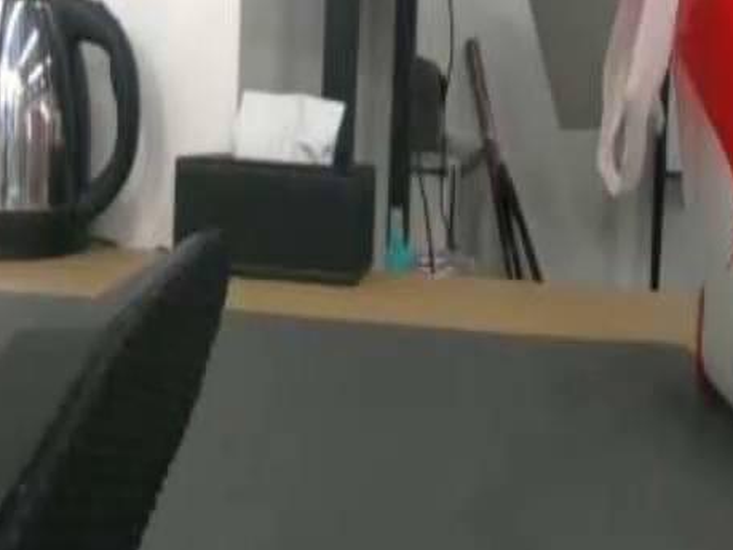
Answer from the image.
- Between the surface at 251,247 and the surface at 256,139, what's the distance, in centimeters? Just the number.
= 10.5
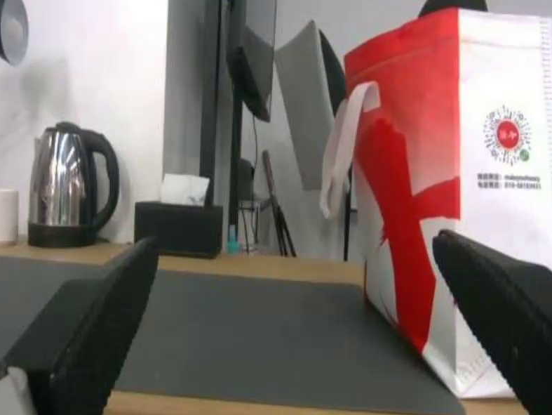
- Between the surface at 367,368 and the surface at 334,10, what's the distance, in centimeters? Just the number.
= 327.4
